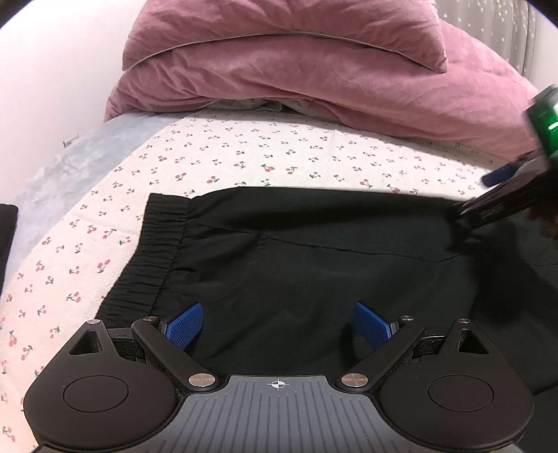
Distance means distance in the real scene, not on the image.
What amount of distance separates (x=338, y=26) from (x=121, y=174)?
1.238ft

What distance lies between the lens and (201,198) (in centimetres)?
21.2

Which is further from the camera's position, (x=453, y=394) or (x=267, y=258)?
(x=267, y=258)

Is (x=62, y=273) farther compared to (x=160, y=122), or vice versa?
(x=160, y=122)

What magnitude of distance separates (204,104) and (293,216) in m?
0.358

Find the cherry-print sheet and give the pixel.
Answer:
[243, 156]

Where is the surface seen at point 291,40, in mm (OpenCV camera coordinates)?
(19, -314, 322)

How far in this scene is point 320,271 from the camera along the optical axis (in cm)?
18.1

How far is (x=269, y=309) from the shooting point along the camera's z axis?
15.8 cm

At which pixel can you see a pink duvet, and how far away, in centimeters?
(314, 76), 34.3 centimeters

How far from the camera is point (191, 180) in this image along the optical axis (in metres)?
0.274

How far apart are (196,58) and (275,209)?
36.6cm

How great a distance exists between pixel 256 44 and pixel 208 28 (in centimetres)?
9.3

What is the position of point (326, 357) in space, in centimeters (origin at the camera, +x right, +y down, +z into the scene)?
(2.7, 6.8, 13.7)

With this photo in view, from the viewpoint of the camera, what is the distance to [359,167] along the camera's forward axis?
300 mm

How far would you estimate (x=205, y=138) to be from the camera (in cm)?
34.9

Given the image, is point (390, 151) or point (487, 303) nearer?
point (487, 303)

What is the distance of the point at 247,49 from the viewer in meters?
0.339

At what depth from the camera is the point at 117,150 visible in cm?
33.5

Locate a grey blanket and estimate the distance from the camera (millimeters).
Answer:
(70, 156), 322 millimeters
